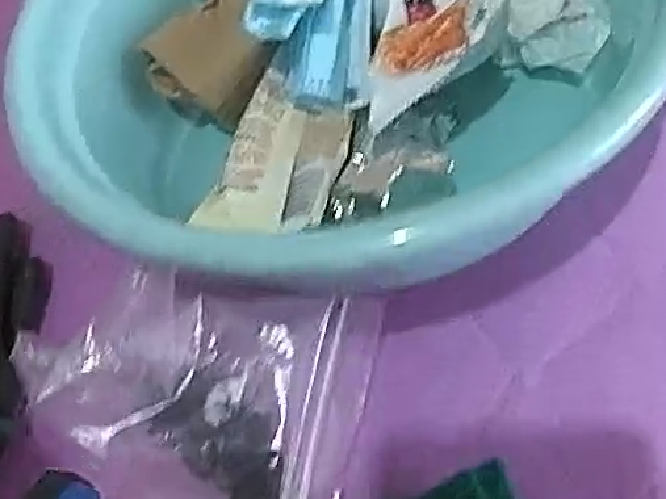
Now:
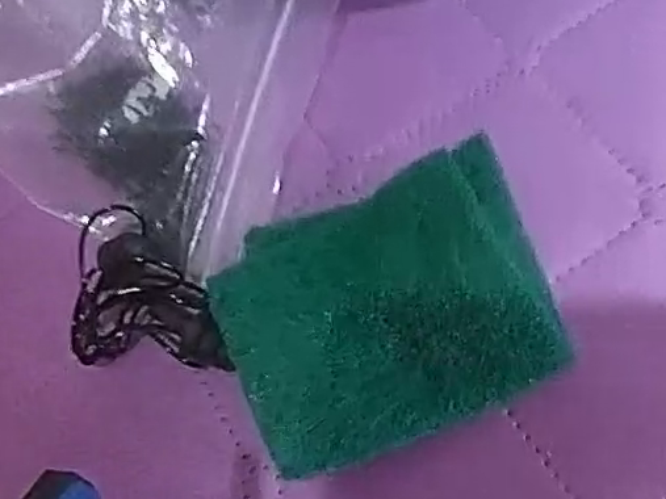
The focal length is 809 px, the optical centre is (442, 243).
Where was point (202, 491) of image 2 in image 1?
out of view
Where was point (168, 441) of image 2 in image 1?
out of view
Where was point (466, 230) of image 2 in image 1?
out of view
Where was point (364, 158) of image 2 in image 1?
[406, 464]
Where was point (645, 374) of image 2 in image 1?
out of view
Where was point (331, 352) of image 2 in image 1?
out of view
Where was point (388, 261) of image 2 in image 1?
out of view
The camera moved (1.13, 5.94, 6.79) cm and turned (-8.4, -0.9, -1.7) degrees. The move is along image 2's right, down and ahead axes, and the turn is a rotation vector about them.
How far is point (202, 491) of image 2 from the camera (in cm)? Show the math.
Match in image 1: out of view, so can't triangulate
Depth by eye ≈ 18.9 cm
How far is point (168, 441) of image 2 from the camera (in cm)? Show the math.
Match in image 1: out of view, so can't triangulate
Depth by eye ≈ 19.5 cm
